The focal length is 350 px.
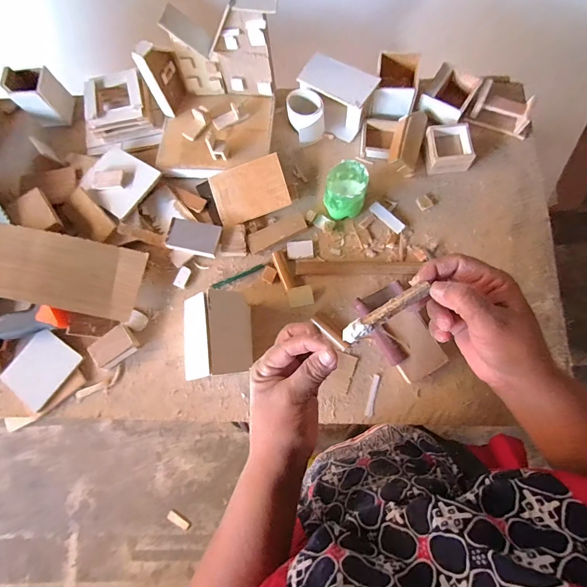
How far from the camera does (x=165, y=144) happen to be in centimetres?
55.4

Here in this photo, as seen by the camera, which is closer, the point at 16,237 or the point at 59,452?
the point at 16,237

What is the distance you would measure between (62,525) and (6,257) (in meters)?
1.231

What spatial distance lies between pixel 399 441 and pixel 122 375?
373 mm

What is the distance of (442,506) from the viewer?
24.6 cm

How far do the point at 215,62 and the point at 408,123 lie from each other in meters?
0.302

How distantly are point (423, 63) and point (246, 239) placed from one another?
2.371 ft

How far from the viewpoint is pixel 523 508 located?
0.243 metres

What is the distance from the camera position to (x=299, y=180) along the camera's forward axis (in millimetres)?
555

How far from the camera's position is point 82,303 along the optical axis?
0.479 m

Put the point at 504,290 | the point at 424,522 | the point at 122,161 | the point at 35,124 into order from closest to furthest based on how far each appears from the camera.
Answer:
the point at 424,522, the point at 504,290, the point at 122,161, the point at 35,124

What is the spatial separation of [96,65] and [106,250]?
2.406 ft

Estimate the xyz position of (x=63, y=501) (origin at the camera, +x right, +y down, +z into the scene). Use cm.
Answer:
(-82.6, 74.9, 125.4)

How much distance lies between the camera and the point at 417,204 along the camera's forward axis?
1.751ft

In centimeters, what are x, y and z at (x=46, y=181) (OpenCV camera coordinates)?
(-39.3, -17.7, 55.4)

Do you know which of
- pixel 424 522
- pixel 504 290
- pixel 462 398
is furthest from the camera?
pixel 462 398

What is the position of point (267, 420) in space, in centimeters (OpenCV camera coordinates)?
(-2.2, 10.7, 29.4)

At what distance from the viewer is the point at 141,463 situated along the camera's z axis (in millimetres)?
1256

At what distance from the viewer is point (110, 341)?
0.476 metres

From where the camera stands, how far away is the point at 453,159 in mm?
523

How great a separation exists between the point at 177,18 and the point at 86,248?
0.340 metres

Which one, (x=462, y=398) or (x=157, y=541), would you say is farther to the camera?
(x=157, y=541)

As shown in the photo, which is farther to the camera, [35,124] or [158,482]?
[158,482]
